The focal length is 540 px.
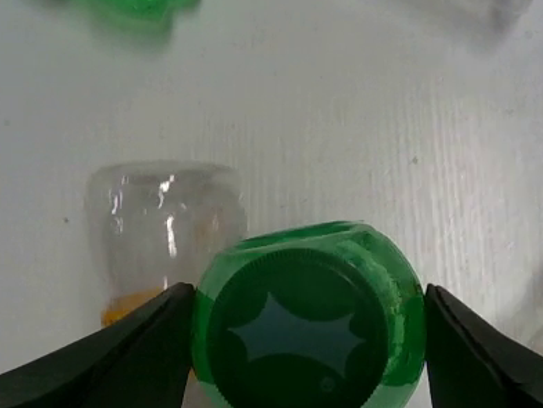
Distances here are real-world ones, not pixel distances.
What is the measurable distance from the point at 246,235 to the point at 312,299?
0.583ft

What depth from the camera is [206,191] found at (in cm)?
27.3

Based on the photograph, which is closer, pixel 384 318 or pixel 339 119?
pixel 384 318

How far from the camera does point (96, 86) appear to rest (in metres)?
0.293

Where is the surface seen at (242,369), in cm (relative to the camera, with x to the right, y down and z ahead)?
(-0.5, 2.9, 9.3)

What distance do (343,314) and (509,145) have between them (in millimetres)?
202

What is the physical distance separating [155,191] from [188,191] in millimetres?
17

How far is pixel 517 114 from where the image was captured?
0.849 feet

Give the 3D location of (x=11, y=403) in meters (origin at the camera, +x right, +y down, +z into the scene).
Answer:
(-0.034, 0.026, 0.073)

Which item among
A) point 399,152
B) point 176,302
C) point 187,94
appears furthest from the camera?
point 187,94

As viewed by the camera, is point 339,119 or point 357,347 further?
point 339,119

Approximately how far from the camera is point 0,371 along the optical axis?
27.9 centimetres

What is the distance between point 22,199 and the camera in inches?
11.42

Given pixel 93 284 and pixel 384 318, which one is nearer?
pixel 384 318

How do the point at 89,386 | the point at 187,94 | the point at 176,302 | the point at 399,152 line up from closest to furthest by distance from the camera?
the point at 89,386 < the point at 176,302 < the point at 399,152 < the point at 187,94

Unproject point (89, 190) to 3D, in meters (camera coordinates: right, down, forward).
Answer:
(-0.091, -0.006, 0.285)

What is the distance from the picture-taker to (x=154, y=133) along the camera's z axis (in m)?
0.285

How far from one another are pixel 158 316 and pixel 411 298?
0.191 ft

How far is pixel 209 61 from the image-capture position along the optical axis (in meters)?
0.286

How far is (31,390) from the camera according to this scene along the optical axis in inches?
3.16

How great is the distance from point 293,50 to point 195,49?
50 millimetres

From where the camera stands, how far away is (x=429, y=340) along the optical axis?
0.135 m

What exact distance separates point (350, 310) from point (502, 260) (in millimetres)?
187
